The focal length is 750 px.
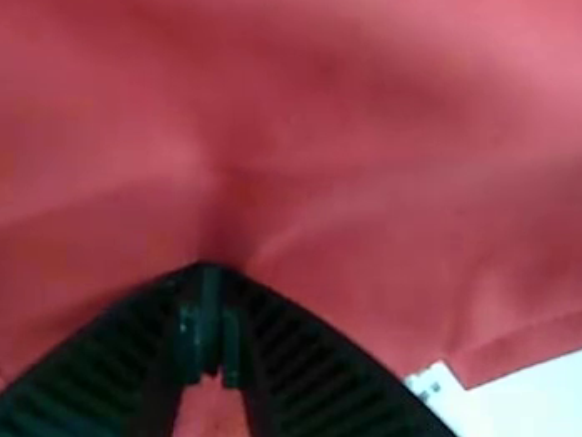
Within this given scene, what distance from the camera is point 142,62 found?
0.389 feet

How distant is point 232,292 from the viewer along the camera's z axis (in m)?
0.123

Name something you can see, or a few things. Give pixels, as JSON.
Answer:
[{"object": "red shirt", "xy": [421, 110]}]

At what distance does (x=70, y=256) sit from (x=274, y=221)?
0.037 m

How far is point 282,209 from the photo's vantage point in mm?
138

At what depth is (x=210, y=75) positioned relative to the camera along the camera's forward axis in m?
0.123

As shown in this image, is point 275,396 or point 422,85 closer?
point 275,396

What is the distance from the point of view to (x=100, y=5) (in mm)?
112

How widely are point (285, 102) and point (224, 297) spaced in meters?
0.035

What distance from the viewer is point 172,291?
12.2 centimetres

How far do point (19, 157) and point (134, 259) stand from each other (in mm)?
27

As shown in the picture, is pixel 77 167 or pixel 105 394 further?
pixel 77 167

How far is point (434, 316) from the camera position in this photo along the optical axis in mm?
160

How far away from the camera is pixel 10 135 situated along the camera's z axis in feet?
0.377

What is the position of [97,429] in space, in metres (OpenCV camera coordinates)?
(-0.023, 0.025, 0.091)

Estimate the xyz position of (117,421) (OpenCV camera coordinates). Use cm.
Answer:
(-2.1, 2.5, 9.3)

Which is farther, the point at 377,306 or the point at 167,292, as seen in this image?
the point at 377,306

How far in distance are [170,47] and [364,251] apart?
5.8 centimetres
